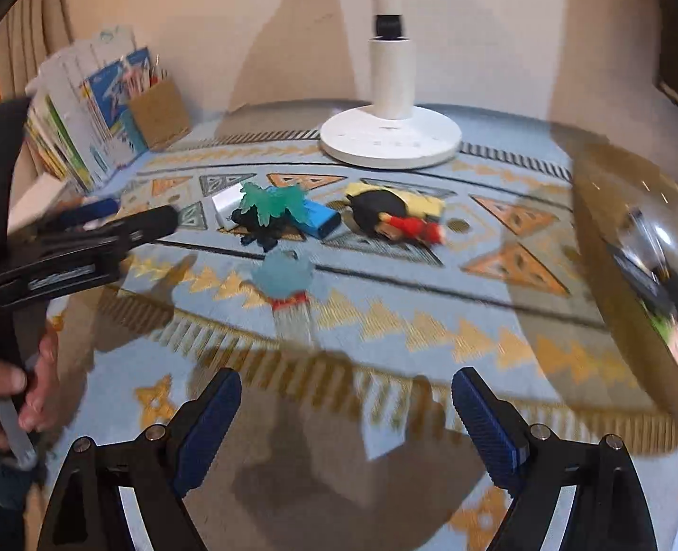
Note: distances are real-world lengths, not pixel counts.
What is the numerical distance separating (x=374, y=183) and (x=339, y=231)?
6.8cm

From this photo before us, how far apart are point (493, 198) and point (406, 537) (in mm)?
254

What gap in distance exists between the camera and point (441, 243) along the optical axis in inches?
7.84

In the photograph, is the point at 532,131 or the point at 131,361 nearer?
the point at 131,361

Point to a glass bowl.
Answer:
(626, 249)

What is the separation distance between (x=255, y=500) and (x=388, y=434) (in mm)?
76

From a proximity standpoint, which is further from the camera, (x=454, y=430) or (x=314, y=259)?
(x=314, y=259)

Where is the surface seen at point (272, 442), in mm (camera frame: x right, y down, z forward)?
(-35, 85, 130)

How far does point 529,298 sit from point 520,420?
0.121 m

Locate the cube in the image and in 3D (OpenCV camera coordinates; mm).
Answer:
(227, 202), at (-89, -59, 218)

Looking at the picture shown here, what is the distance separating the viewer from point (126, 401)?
0.147 meters

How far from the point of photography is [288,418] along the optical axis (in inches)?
5.40

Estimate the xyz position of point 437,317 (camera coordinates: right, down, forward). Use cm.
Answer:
(5.8, 2.4, 16.4)

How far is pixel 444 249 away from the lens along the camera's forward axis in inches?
7.70

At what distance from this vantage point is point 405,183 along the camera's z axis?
9.78 inches

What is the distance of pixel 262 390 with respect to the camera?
14.9cm

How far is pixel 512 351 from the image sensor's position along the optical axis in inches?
5.62

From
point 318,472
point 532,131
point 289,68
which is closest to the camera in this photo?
point 318,472

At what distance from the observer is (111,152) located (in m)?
0.389
